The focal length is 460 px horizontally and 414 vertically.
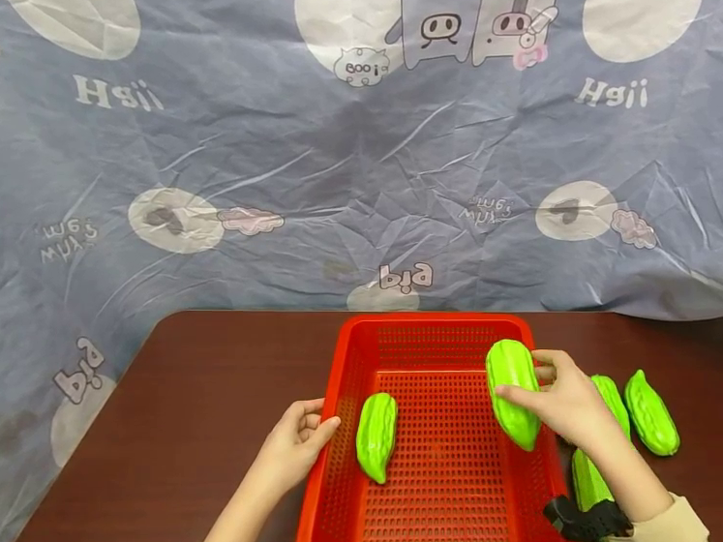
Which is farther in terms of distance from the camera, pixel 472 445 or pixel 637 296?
pixel 637 296

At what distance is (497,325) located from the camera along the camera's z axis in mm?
633

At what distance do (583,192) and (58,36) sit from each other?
0.69m

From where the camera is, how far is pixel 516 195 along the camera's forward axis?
0.69 metres

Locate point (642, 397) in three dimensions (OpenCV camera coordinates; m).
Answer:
(0.382, 0.193, 0.569)

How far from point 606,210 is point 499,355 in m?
0.38

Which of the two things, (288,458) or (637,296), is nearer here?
(288,458)

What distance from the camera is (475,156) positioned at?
63.9 centimetres

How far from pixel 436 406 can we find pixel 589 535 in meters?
0.31

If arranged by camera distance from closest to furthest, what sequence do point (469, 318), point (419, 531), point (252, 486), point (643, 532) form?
point (643, 532)
point (252, 486)
point (419, 531)
point (469, 318)

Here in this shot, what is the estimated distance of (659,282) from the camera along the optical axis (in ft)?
2.01

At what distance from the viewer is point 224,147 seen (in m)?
0.65

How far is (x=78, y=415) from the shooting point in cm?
69.1

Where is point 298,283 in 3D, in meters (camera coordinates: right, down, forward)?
(-0.111, 0.026, 0.864)

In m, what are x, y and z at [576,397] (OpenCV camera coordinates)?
(0.187, 0.124, 0.375)

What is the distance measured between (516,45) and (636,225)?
1.117ft

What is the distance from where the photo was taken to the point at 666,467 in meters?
0.53

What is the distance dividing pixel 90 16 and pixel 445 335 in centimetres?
58.3

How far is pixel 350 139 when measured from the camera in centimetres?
61.5

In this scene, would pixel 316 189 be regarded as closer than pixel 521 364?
No

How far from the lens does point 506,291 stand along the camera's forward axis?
86.2 centimetres

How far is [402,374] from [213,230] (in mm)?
390

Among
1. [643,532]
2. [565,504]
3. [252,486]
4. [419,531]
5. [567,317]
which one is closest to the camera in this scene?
[643,532]
